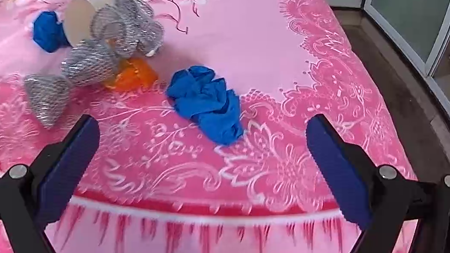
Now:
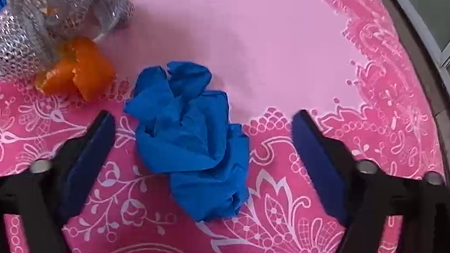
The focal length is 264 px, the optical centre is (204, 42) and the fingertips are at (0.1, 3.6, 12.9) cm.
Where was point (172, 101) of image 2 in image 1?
[194, 83]
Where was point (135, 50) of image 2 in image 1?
[166, 66]
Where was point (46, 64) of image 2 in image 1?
[114, 72]
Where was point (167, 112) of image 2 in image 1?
[192, 88]
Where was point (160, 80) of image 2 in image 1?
[186, 75]
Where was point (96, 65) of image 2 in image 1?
[148, 70]
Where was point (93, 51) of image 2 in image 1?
[144, 64]
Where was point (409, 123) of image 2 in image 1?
[353, 93]
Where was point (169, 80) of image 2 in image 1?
[191, 76]
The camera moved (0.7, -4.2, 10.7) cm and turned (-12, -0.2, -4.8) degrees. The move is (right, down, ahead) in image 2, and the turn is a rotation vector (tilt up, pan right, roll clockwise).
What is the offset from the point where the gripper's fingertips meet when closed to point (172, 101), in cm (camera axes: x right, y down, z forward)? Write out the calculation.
In image 1: (194, 83)
Lens distortion: small
With the camera's turn undone = (194, 83) rotated by (12, 0.2, 4.8) degrees = (194, 26)
Shift in y = 26 - 101 = -75 px
Pixels from centre = 26 - 42 = -16 px
Depth = (focal length * move down - pixels from centre * move ahead) / shift = (264 * (-4.2) - (-16) * 10.7) / (-75) = (-1108.8 - (-171.2)) / (-75) = -937.6 / (-75) = 12.5 cm
Right of the camera = (x - centre x) * depth / focal length = (172 - 204) * 12.5 / 264 = -1.5 cm
Down from the camera = (y - centre y) * depth / focal length = (101 - 42) * 12.5 / 264 = 2.8 cm
From the fingertips = (right, down, depth) - fingertips = (-1.5, 2.8, 12.5) - (0.1, 3.6, 12.9) = (-1.6, -0.8, -0.4) cm
Between the fingers? yes
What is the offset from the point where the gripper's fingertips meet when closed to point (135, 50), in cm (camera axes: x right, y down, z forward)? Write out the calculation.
In image 1: (166, 66)
Lens distortion: small
With the camera's turn undone = (166, 66) rotated by (12, 0.2, 4.8) degrees = (167, 7)
Shift in y = 7 - 50 = -43 px
Pixels from centre = 7 - 42 = -35 px
Depth = (focal length * move down - pixels from centre * move ahead) / shift = (264 * (-4.2) - (-35) * 10.7) / (-43) = (-1108.8 - (-374.5)) / (-43) = -734.3 / (-43) = 17.1 cm
Right of the camera ~ -4.6 cm
Down from the camera ~ 0.6 cm
From the fingertips = (right, down, depth) - fingertips = (-4.6, 0.6, 17.1) - (0.1, 3.6, 12.9) = (-4.7, -3.0, 4.2) cm
Between the fingers? no
